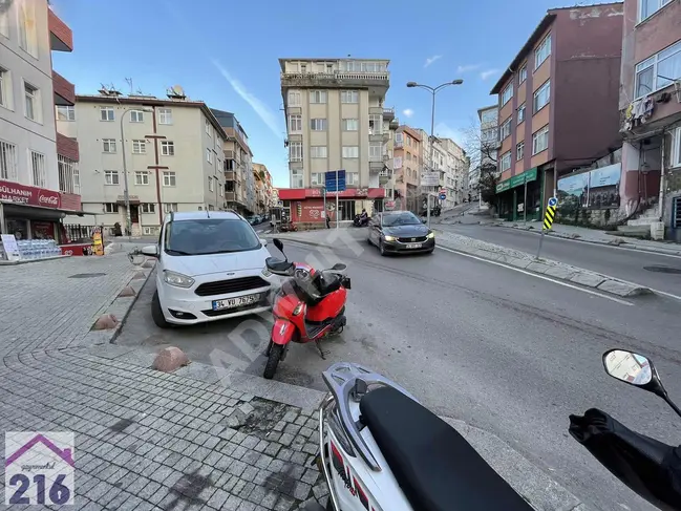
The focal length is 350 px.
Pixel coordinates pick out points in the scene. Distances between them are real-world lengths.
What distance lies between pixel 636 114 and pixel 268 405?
21.1 meters

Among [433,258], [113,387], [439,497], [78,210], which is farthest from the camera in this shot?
[78,210]

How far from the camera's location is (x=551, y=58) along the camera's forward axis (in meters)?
24.7

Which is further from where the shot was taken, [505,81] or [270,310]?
[505,81]

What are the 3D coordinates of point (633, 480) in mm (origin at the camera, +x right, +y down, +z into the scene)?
(1136, 871, 1353)

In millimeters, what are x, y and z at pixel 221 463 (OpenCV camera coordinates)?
(-852, 1490, 2498)

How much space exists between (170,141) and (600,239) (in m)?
40.0

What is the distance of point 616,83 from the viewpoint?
23.9 metres

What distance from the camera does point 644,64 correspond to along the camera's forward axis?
16.5 meters

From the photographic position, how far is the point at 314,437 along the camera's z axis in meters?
2.76

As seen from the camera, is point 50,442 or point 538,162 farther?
point 538,162

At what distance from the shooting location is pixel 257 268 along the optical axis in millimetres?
5420

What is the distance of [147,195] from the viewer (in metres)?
38.6

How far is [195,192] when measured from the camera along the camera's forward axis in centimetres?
3928

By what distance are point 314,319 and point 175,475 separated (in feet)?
7.38

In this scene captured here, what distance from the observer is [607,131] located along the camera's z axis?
958 inches

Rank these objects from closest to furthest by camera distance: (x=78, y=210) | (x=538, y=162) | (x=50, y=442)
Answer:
(x=50, y=442) → (x=78, y=210) → (x=538, y=162)

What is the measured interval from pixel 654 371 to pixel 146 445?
3.20m

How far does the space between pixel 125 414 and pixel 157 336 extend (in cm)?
232

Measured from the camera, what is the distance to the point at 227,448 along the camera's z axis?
8.67 feet

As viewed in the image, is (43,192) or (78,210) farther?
(78,210)

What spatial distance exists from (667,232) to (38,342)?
68.8 feet

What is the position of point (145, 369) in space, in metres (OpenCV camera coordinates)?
(-2.22, 1.30, 3.95)
